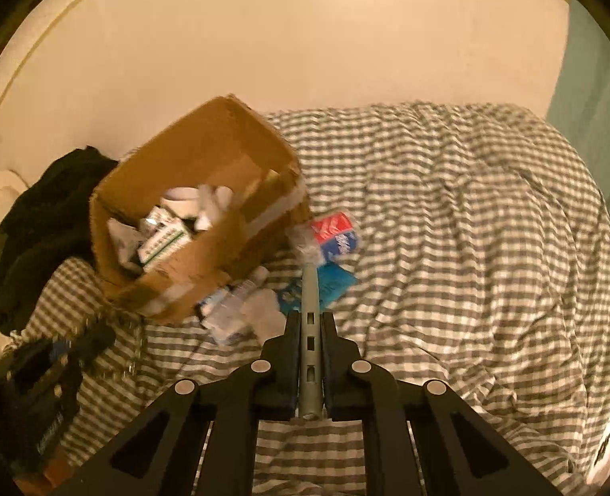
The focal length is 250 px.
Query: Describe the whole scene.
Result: A tilted brown cardboard box with white items inside sits on a wrinkled black-and-white checkered cloth. Beside it are a red-and-blue packet, a blue packet and some clear or whitish items, with dark fabric to the left. Dark gripper parts reach in from the bottom, and a pale surface is behind the cloth.
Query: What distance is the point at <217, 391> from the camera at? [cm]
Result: about 6.3 cm
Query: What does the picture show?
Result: A gripper is over a rumpled checkered cloth, with a tilted cardboard box and several small packaged items on it.
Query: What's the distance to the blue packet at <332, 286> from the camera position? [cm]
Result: about 29.9 cm
